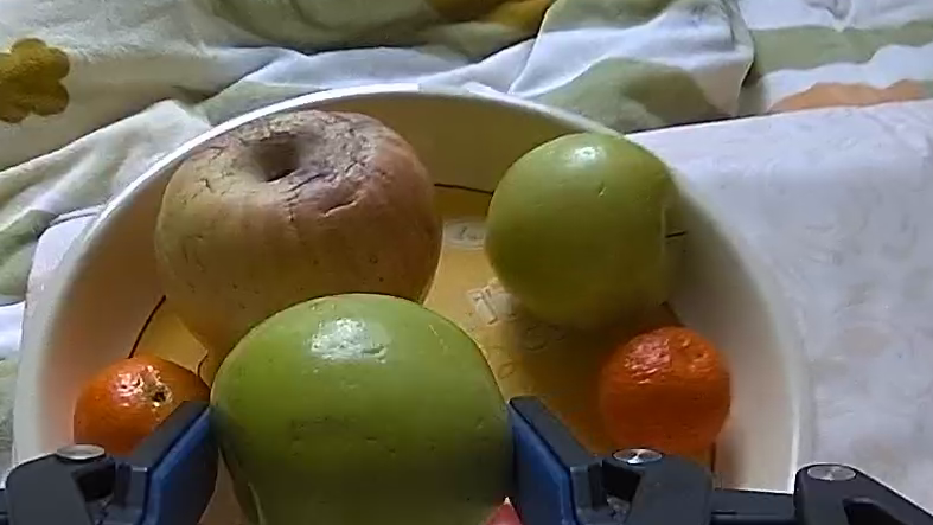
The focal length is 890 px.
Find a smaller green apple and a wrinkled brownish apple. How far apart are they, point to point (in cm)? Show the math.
Smaller green apple: pixel (581, 226), depth ~ 21.5 cm
Wrinkled brownish apple: pixel (296, 226), depth ~ 19.4 cm
Gap across the image ~ 6.9 cm
Depth gap = 21.5 - 19.4 = 2.1 cm
Total distance = sqrt(gap across the image**2 + depth gap**2) = sqrt(6.9**2 + 2.1**2) = 7.2 cm
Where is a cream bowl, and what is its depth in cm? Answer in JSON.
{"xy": [765, 340], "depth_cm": 20.9}
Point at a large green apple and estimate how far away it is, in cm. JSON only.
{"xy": [362, 441], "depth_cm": 11.9}
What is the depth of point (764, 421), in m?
0.197
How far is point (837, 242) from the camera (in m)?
0.270
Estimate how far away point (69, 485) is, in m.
0.098
